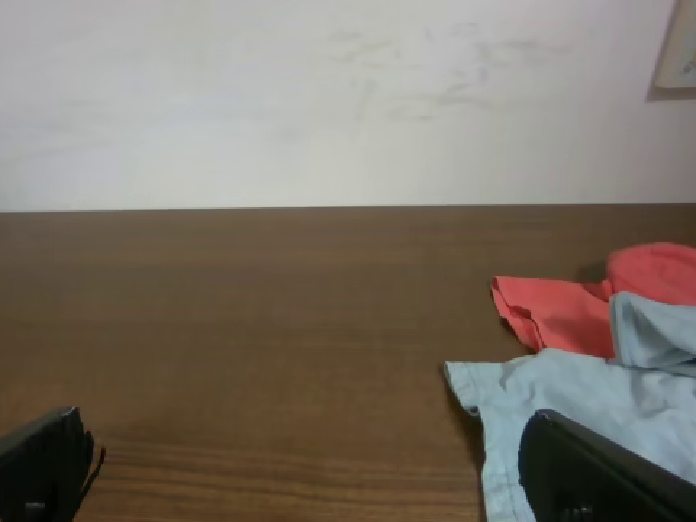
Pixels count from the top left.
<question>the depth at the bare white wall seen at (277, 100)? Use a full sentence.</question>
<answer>The camera sees the bare white wall seen at (277, 100) at a depth of 55 cm.</answer>
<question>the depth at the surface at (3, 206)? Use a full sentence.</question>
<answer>The camera sees the surface at (3, 206) at a depth of 62 cm.</answer>
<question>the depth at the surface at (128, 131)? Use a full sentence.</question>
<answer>The camera sees the surface at (128, 131) at a depth of 57 cm.</answer>
